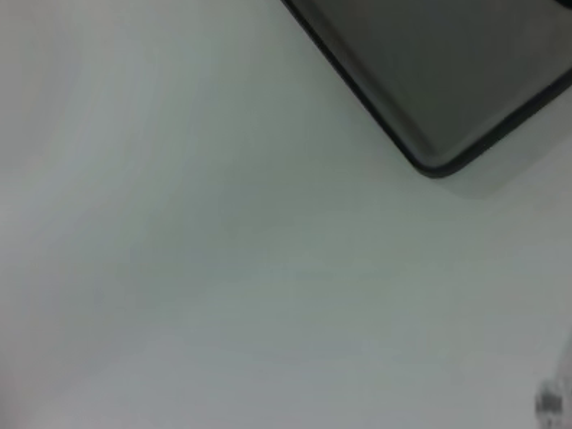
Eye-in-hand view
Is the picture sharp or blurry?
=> It is somewhat blurry and lacks fine detail.
How far apart are the surface at [399, 42] and the surface at [124, 228] in real space, point to point?
=> 0.101 m
Compute the norm of the vector from the surface at [295, 175] to the point near [444, 9].
=> 0.065 m
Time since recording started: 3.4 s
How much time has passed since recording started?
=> 3.4 s
Depth of the point near [444, 9] from the viewer?
=> 0.253 m
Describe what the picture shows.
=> A mostly bare, pale surface with the rounded corner of a dark grey, black-edged object at the top right and a small blurry grey patch at the bottom right.
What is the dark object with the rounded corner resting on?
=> a pale, smooth surface
